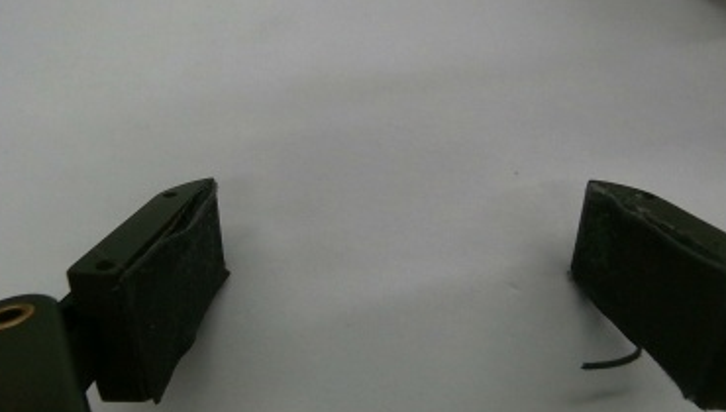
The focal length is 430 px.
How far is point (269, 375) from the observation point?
0.083m

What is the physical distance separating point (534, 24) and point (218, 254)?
11.9 cm

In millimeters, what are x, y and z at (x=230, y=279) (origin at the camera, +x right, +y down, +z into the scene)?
(-28, 16, 91)

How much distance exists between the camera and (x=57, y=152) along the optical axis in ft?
0.350

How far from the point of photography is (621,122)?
0.111 m

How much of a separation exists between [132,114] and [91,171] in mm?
26

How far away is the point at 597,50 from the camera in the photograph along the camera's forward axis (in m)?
0.133

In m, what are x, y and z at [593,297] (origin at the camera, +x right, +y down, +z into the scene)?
(0.046, 0.018, 0.086)

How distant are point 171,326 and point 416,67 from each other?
0.312 ft

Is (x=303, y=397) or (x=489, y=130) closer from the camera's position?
(x=303, y=397)

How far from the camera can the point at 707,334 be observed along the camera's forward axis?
6.2 centimetres

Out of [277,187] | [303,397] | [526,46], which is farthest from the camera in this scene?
[526,46]

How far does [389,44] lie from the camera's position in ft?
0.427

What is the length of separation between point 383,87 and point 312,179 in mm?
39

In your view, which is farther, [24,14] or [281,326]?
[24,14]

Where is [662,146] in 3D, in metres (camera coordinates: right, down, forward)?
(0.079, -0.016, 0.113)

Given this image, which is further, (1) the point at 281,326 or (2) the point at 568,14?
(2) the point at 568,14

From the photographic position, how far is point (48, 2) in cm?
13.8

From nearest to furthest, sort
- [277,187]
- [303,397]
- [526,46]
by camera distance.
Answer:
[303,397], [277,187], [526,46]

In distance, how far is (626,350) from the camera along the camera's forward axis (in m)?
0.086

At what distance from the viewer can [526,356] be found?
3.40 inches

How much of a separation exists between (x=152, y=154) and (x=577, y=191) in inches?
4.14

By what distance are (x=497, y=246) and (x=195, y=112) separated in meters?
0.090
